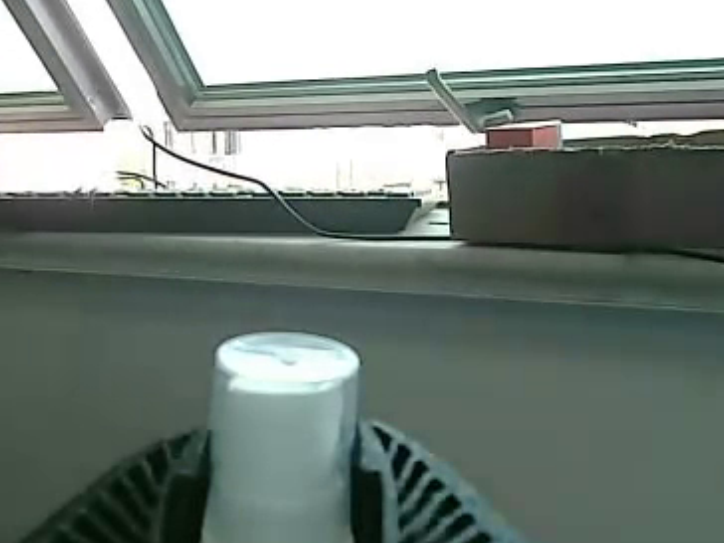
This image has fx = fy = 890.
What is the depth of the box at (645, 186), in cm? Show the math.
Real span ~ 5.6 cm
Edges: (641, 137), (651, 248)
Span in pixels = sqrt((651 - 641)**2 + (248 - 137)**2) = 111 px
Depth = focal length * real span / span in pixels = 890 * 5.6 / 111 = 44.9 cm
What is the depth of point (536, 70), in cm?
99.5
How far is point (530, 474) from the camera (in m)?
0.529
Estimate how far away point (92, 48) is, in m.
1.218
